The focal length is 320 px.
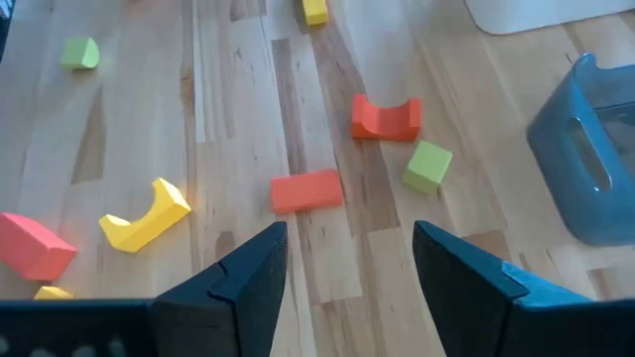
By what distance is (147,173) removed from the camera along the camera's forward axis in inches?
12.17

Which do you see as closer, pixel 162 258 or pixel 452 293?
pixel 452 293

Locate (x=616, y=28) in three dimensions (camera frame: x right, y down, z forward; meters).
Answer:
(0.309, -0.160, 0.338)

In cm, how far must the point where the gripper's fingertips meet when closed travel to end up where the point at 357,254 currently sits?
17.0

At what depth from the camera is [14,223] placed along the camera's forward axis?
0.264 metres

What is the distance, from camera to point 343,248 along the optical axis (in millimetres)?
274

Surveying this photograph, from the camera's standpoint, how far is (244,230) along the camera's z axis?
0.284 meters

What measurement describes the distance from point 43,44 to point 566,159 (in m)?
0.559

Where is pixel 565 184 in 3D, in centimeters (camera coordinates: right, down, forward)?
(19.8, 0.5, 26.2)

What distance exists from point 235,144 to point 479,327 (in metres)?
0.282

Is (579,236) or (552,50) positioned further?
(552,50)

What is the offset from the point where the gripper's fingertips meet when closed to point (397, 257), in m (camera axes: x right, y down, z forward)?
(0.051, 0.047, 0.160)

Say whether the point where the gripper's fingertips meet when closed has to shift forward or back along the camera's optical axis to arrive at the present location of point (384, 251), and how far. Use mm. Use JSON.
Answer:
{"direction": "forward", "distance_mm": 162}

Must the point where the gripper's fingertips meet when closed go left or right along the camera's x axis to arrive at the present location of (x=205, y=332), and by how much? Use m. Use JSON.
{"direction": "left", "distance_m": 0.028}

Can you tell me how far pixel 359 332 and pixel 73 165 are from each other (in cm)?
31.5

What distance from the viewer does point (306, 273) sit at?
0.880 ft

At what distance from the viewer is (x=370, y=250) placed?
0.272m

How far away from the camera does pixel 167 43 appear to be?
36.7cm

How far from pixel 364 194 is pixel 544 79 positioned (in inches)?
8.69

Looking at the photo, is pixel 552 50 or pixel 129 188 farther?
pixel 552 50

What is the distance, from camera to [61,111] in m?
0.341

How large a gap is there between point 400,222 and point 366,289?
0.063 m

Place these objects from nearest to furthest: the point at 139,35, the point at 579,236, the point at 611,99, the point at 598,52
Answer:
the point at 579,236
the point at 611,99
the point at 598,52
the point at 139,35

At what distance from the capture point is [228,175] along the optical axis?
11.96 inches

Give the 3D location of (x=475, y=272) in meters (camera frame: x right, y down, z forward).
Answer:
(0.033, 0.020, 0.070)

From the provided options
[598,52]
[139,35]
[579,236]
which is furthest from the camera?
[139,35]

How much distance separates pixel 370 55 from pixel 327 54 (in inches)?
1.81
